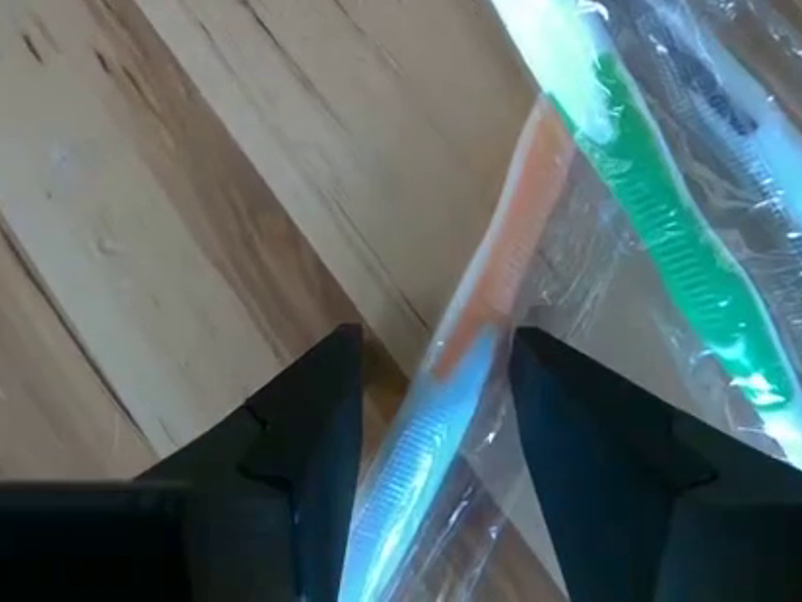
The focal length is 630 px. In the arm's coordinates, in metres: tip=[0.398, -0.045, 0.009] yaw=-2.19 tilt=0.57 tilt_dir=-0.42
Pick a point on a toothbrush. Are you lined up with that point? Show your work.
Toothbrush: at (416, 455)
Going straight down, the gripper lands at: (443, 368)
Offset right in the image ≈ -0.005 m
Offset up in the image ≈ -0.014 m
Image right, in the arm's axes = (cos(yaw), sin(yaw)) = (cos(-2.19), sin(-2.19)) = (-0.580, -0.814)
Image up, in the arm's axes = (-sin(yaw), cos(yaw)) = (0.814, -0.580)
Move = offset right × image right + offset up × image up = -0.005 × (-0.580, -0.814) + (-0.014) × (0.814, -0.580) = (-0.008, 0.012) m
New position = tip + move = (0.398, -0.045) + (-0.008, 0.012) = (0.390, -0.033) m
Length of the move = √((-0.008)² + 0.012²) = 0.014 m
Lined up (within 0.02 m)? 0.014 < 0.02, so yes
